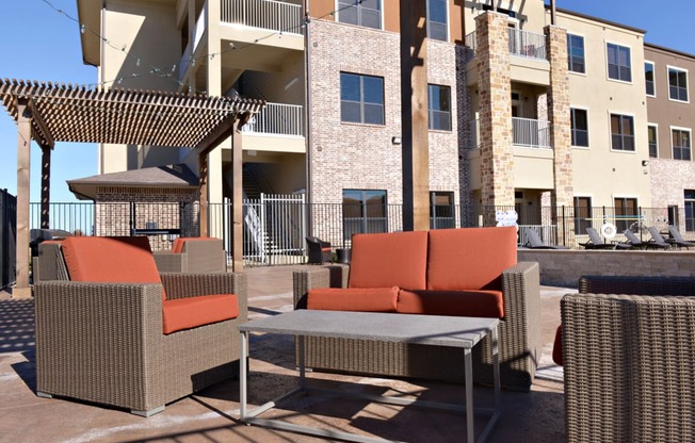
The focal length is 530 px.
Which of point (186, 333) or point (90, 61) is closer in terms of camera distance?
point (186, 333)

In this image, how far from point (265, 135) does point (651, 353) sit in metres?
14.0

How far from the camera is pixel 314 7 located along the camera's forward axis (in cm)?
1616

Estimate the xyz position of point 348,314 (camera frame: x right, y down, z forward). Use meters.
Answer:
(0.00, 0.55, 3.12)

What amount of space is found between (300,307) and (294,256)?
11780 mm

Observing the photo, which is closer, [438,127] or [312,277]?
[312,277]

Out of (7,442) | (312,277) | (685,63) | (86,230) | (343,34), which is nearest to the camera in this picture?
(7,442)

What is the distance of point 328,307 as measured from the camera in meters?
3.84

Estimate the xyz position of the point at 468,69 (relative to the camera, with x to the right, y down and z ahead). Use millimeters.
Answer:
(4190, -5261, 18234)

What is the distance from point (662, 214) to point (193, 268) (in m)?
21.0

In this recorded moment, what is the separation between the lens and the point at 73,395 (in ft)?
10.6

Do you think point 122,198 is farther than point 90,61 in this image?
No

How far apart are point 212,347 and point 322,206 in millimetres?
12303

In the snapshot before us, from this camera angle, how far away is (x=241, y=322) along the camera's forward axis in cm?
379

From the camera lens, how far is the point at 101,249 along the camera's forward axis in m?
3.72

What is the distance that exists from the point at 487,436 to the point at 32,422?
8.15 feet

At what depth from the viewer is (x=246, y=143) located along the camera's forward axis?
48.6 ft

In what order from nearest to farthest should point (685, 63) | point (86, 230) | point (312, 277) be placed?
1. point (312, 277)
2. point (86, 230)
3. point (685, 63)

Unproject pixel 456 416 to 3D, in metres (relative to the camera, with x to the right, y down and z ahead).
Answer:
(0.61, 1.09, 2.94)

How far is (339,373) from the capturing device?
3.89 m

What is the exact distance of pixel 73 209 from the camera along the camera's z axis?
12969 millimetres

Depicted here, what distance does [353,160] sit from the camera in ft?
53.4

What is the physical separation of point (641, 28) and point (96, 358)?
24.6 m
